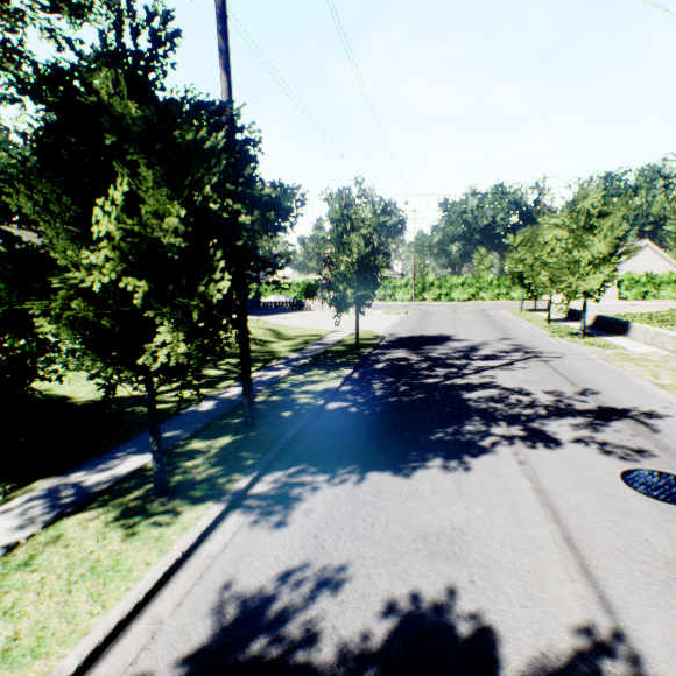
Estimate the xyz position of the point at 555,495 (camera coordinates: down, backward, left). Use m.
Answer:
(2.38, -5.49, -3.27)

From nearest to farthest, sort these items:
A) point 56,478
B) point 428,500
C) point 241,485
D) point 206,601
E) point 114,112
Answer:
1. point 206,601
2. point 114,112
3. point 428,500
4. point 241,485
5. point 56,478

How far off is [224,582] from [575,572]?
3.91 meters

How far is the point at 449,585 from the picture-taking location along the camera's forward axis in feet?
12.9

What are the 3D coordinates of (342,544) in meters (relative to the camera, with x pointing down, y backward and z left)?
(2.60, -4.62, -0.06)

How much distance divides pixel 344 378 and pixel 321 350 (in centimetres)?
517

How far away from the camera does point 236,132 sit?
5675 millimetres

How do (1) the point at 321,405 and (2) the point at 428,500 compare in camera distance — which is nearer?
(2) the point at 428,500

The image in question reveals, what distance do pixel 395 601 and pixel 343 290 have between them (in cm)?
1291

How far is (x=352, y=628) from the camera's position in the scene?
11.4 ft

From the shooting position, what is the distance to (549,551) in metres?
4.37

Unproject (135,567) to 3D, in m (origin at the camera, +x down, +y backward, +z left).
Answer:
(2.61, -4.22, 2.30)

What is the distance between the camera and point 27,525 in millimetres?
5053

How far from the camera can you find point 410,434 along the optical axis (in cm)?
788

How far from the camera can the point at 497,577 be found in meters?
4.02

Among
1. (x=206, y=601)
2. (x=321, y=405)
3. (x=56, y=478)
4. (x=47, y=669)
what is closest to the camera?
(x=47, y=669)

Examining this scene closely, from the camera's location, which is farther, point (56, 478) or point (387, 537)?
point (56, 478)

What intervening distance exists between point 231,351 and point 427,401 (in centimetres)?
1038

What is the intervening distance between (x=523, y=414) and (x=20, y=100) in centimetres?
1028

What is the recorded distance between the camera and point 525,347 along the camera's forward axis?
16930 mm

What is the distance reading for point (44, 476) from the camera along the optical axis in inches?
258

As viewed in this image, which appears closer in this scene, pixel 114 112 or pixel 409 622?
pixel 409 622

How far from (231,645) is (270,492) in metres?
2.52
